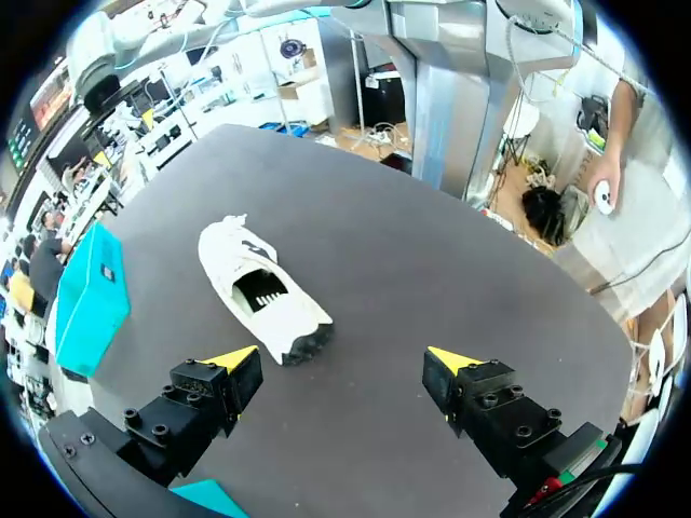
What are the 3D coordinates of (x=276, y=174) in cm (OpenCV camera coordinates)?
(-15.7, -21.4, 49.6)

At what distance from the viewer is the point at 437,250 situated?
339mm

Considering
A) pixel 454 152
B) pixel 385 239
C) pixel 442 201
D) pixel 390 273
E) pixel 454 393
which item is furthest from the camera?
pixel 454 152

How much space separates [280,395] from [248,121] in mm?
3533

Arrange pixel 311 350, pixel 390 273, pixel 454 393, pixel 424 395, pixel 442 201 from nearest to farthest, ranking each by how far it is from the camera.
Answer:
pixel 454 393
pixel 424 395
pixel 311 350
pixel 390 273
pixel 442 201

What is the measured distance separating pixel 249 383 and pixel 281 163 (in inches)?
21.28

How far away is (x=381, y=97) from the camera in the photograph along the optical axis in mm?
1635

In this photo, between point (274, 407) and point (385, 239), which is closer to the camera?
point (274, 407)

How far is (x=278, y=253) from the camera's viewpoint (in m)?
0.374

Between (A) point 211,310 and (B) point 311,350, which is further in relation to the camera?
(A) point 211,310

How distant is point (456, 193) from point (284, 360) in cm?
77.8

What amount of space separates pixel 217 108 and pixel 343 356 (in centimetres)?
550.3

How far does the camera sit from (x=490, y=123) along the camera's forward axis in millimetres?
465

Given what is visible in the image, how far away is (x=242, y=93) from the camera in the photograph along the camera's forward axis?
337.0 cm

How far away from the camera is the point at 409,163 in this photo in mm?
1106

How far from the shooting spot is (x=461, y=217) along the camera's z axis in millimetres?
367

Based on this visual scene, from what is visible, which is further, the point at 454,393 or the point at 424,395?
the point at 424,395

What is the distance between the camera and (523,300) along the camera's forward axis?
0.897ft

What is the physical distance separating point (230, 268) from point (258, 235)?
0.167m

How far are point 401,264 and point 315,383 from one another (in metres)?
0.207

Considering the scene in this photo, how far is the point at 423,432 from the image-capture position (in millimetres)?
210

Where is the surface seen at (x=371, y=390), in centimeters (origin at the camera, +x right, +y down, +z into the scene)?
(3.5, 15.4, 24.9)

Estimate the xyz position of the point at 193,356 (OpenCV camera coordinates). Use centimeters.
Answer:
(-24.3, 14.9, 29.1)
